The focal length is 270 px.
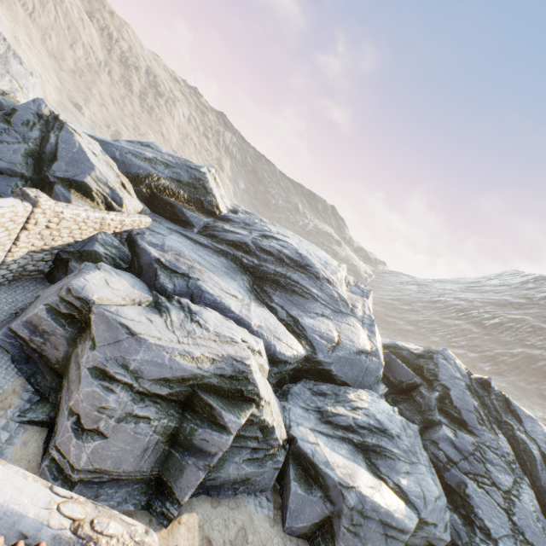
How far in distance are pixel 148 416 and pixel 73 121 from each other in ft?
279

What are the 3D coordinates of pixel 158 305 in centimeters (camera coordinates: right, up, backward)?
(-389, -111, -926)

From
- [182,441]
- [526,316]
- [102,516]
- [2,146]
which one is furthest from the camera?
[526,316]

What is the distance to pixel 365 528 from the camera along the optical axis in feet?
26.3

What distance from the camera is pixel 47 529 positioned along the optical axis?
2883 millimetres

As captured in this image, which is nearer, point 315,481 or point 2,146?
point 315,481

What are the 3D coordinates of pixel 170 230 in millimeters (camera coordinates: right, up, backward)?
(-5751, 2363, -15273)

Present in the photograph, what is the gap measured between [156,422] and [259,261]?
10.9 meters

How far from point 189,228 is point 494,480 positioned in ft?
64.4

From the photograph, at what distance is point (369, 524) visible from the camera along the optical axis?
805 centimetres

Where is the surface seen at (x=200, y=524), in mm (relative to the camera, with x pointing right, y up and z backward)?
(-1786, -6223, -6762)

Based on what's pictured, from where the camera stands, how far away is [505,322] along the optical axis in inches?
2990

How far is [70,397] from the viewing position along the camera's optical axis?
5996 mm

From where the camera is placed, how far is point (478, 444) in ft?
44.0

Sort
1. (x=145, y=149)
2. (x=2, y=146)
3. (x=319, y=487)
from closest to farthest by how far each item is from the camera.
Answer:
(x=319, y=487) < (x=2, y=146) < (x=145, y=149)

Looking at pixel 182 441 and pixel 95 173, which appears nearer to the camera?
pixel 182 441

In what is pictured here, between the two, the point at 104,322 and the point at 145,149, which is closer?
the point at 104,322

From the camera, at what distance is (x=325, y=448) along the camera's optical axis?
9555 mm

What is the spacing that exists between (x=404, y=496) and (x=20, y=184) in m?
17.5

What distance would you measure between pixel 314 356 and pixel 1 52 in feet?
86.1

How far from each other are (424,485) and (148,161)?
20035 millimetres

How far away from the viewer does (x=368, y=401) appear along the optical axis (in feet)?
41.7

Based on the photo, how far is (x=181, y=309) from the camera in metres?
9.20
